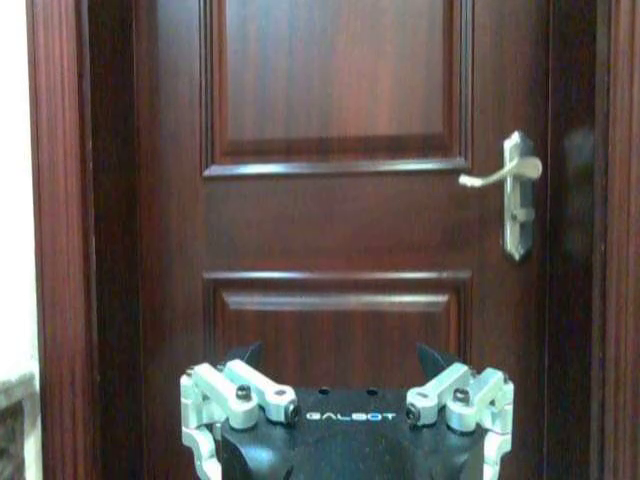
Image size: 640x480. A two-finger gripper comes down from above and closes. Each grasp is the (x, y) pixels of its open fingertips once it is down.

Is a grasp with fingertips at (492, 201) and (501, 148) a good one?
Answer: Yes

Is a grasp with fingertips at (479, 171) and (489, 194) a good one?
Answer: Yes

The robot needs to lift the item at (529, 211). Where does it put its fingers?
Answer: [[486, 204], [523, 142]]

